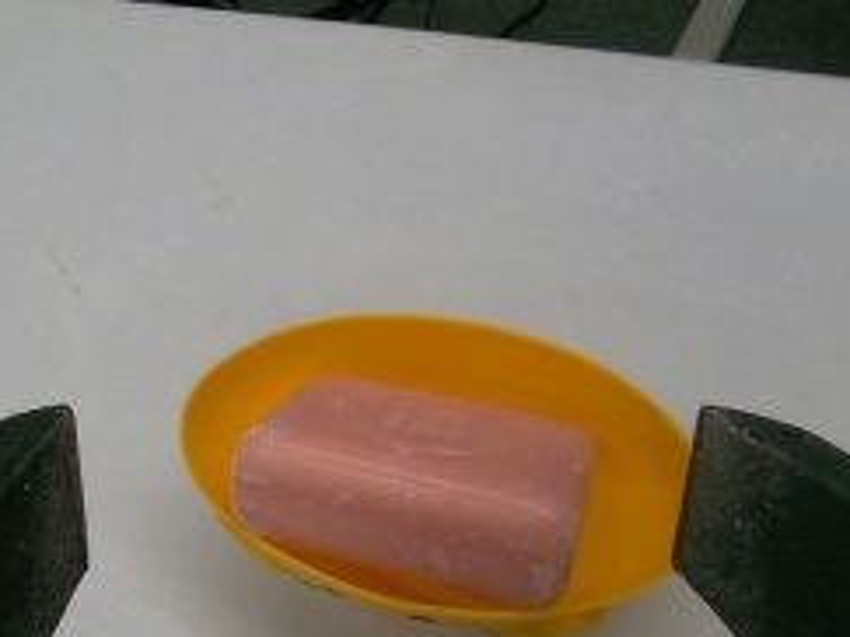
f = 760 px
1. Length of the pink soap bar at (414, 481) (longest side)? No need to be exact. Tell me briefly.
It measures roughly 0.07m.
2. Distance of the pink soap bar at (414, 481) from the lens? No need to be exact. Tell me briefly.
About 0.16m.
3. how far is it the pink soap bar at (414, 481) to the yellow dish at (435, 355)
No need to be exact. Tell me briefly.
I'd say 0.06m.
